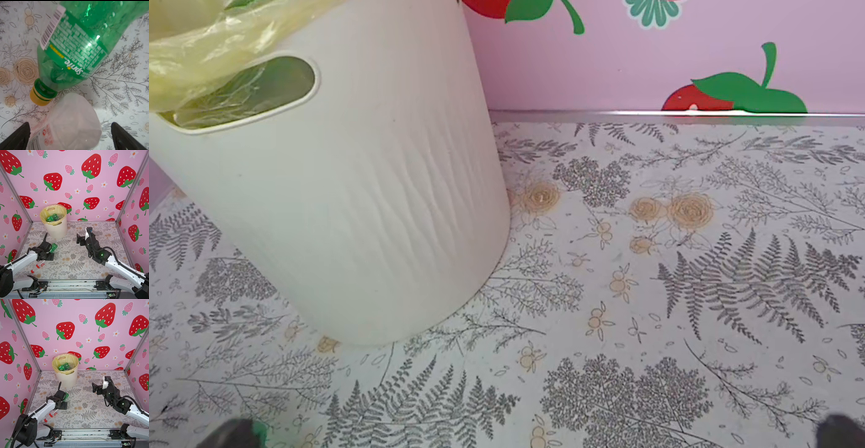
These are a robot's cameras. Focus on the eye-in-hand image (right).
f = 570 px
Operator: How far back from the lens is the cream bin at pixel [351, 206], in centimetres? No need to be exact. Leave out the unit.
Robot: 39
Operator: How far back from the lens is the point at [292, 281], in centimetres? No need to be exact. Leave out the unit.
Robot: 45
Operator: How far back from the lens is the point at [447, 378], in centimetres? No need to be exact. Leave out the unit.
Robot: 48
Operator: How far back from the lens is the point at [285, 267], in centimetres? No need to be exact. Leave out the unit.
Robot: 43
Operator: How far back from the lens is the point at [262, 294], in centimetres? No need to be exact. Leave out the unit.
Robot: 59
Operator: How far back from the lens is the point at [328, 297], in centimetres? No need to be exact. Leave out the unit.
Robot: 46
